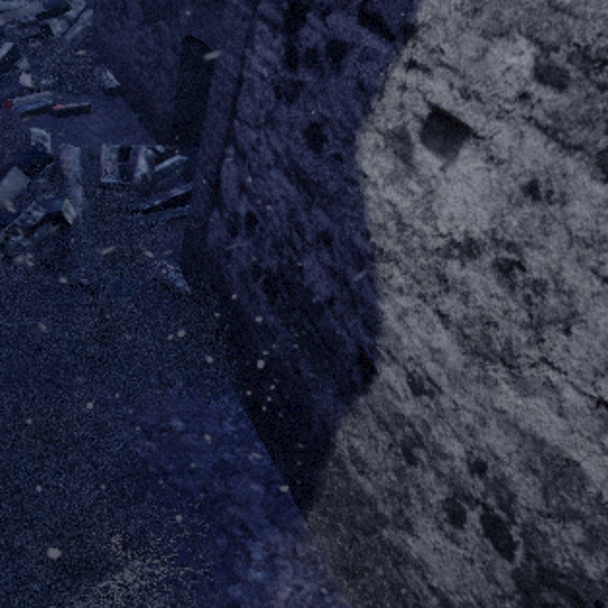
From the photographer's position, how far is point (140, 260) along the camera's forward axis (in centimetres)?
530

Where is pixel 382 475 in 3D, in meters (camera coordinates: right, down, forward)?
(0.38, 0.88, 3.13)

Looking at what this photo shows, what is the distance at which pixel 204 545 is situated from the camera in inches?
136

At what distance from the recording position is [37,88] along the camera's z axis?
310 inches

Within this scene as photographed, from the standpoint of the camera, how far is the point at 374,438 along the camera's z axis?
316cm

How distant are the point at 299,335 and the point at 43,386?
1.76 meters

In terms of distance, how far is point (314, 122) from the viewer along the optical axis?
3.46 meters

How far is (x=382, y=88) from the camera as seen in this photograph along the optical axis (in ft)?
9.76

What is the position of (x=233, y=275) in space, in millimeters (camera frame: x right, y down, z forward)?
(-534, -184, 4459)

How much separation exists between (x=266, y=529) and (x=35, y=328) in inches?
85.6

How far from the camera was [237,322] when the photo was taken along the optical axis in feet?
14.6

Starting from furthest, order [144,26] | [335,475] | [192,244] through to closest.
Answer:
[144,26], [192,244], [335,475]

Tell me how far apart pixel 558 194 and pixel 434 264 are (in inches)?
24.5

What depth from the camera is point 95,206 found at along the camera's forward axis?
5.59 meters

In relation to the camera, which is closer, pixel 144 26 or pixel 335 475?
pixel 335 475

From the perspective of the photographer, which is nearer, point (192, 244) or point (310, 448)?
point (310, 448)

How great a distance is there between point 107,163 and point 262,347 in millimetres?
3135

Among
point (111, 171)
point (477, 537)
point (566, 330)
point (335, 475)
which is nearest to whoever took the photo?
point (566, 330)

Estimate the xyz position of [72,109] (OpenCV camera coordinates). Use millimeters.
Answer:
(-2951, -2419, 7742)

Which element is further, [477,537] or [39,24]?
[39,24]

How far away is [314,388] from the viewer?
11.9 ft

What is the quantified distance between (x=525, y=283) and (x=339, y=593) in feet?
7.02

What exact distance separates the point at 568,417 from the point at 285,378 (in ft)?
6.45
